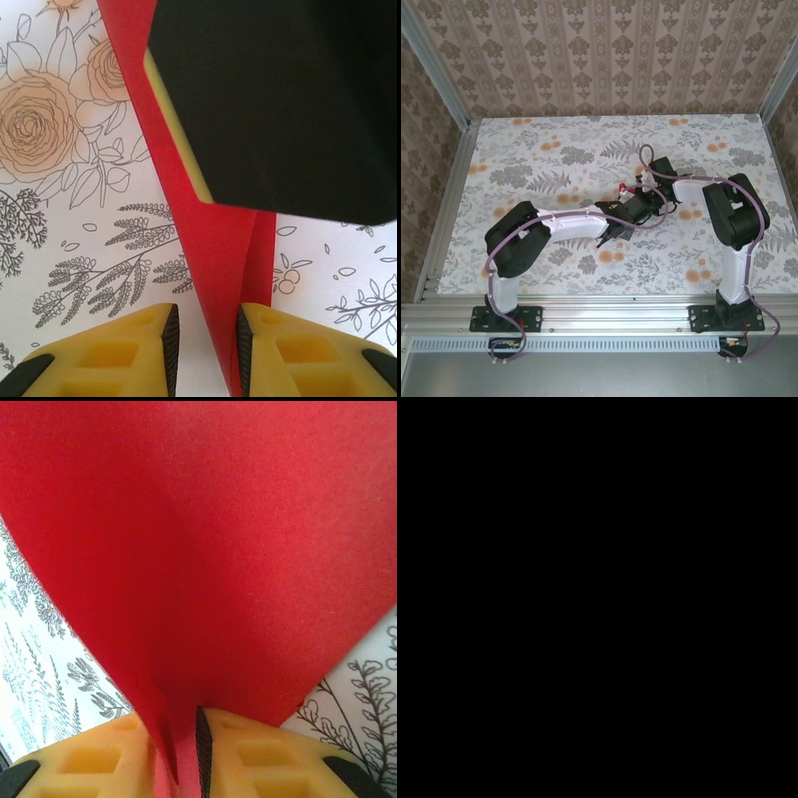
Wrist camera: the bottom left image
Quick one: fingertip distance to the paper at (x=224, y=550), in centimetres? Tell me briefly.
Straight-line range from the fingertips to the paper at (x=224, y=550): 5.2 centimetres.
